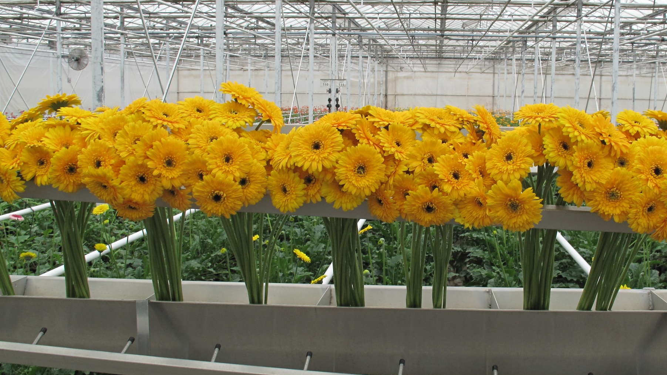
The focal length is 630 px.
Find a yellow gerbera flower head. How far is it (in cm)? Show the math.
Position in the image: (513, 206)
Edge pixels: (490, 190), (538, 222)
Apparent size = √((538 − 490)² + (222 − 190)²) = 58 px
Real size ≈ 11.8 cm
Depth = focal length × real size ÷ apparent size = 630 × 11.8 ÷ 58 = 128.2 cm
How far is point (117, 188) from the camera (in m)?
1.348
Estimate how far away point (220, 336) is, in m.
1.506
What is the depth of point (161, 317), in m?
1.498
